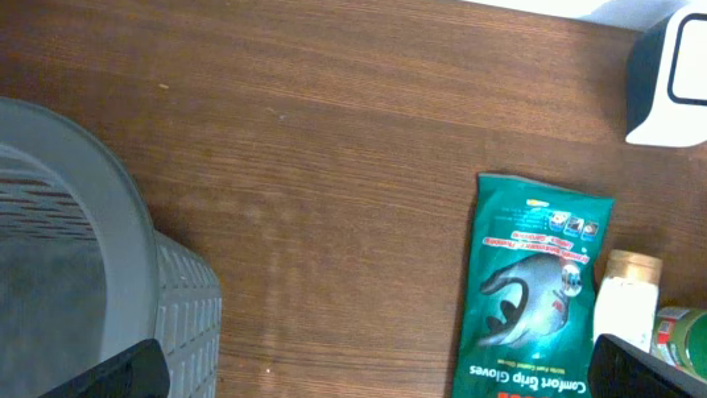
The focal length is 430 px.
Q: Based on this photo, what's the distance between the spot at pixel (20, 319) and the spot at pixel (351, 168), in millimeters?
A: 338 millimeters
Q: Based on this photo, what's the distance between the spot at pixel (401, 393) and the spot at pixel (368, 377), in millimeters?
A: 36 millimeters
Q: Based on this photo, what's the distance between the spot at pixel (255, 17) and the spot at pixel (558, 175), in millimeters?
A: 376 millimeters
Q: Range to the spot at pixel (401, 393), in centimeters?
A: 41.2 centimeters
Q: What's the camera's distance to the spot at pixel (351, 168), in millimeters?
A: 453 millimeters
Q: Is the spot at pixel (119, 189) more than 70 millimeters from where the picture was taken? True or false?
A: True
